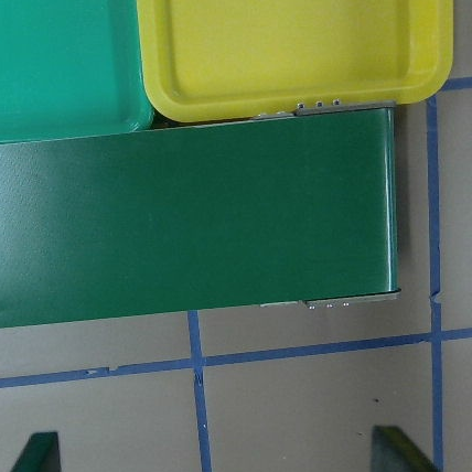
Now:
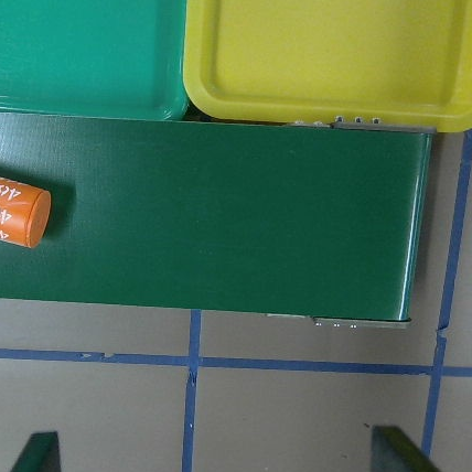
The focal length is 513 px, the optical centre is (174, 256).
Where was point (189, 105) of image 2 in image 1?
[154, 114]
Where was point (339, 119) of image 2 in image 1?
[300, 106]
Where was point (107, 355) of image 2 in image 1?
[112, 369]
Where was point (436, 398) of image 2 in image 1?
[439, 364]
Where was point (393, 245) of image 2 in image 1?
[371, 220]
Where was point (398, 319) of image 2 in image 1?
[388, 291]
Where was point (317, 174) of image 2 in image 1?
[286, 162]
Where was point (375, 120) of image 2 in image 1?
[336, 102]
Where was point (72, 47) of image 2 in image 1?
[33, 75]
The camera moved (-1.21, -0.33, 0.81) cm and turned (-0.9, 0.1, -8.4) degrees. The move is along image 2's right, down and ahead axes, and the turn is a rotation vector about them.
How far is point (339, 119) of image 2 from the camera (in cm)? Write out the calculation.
In image 1: (300, 106)
Lens distortion: small
Corrected for the turn = (300, 106) rotated by (0.9, -0.1, 8.4) degrees = (321, 117)
Disparity in x = 321 − 339 = -18 px
Pixels from centre = 321 − 174 = 147 px
Depth = (focal length × move right − pixels from centre × move ahead) ÷ disparity = (513 × (-1.21) − 147 × 0.81) ÷ (-18) = (-620.73 − 119.07) ÷ (-18) = -739.8 ÷ (-18) = 41.1 cm
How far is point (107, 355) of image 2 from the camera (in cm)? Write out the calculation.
In image 1: (112, 369)
Lens distortion: small
Corrected for the turn = (112, 369) rotated by (0.9, -0.1, 8.4) degrees = (96, 350)
Disparity in x = 96 − 107 = -11 px
Pixels from centre = 96 − 174 = -78 px
Depth = (focal length × move right − pixels from centre × move ahead) ÷ disparity = (513 × (-1.21) − (-78) × 0.81) ÷ (-11) = (-620.73 − (-63.18)) ÷ (-11) = -557.55 ÷ (-11) = 50.7 cm
